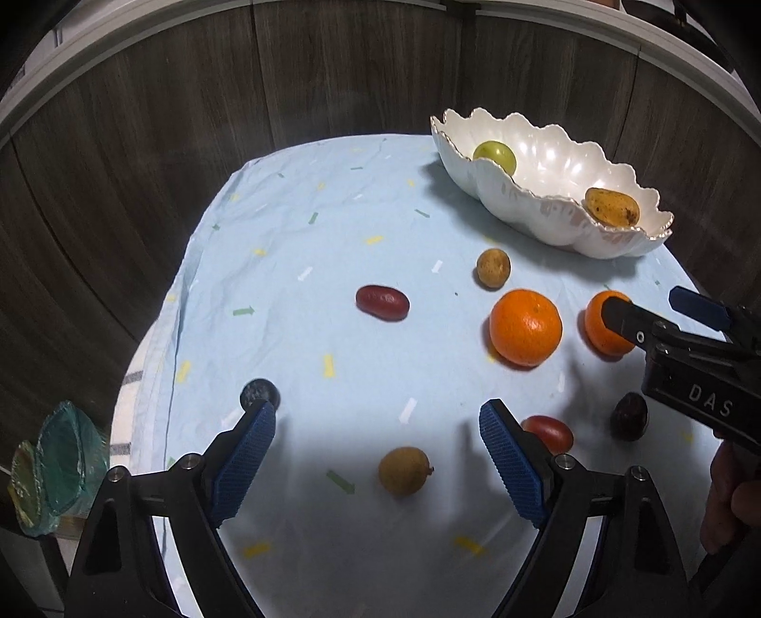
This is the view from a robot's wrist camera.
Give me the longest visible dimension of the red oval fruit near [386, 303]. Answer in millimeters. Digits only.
34
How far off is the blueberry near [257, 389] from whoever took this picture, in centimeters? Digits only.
14.0
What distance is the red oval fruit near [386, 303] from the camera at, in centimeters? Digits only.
17.4
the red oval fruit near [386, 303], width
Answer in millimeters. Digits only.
19
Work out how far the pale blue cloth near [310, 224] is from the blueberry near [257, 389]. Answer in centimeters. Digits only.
15.7
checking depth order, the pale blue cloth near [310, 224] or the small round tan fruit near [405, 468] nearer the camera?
small round tan fruit
